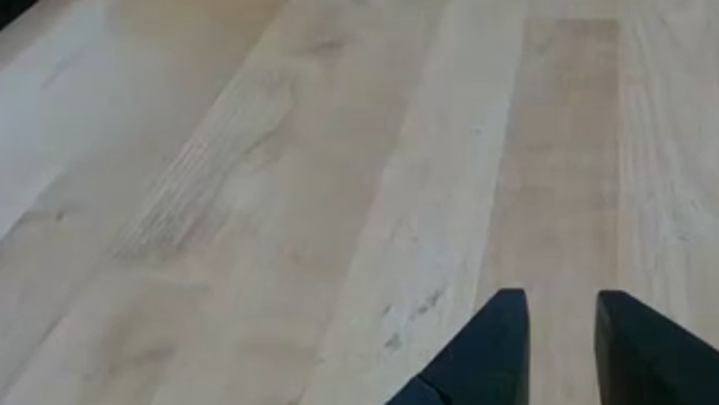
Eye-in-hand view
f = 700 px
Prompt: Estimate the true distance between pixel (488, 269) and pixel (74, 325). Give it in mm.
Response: 142

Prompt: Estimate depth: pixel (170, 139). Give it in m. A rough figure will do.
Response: 0.33

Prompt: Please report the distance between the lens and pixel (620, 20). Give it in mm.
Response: 348

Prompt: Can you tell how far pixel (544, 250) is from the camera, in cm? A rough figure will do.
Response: 24

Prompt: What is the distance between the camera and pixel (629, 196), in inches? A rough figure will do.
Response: 10

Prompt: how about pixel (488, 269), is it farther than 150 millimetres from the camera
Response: yes

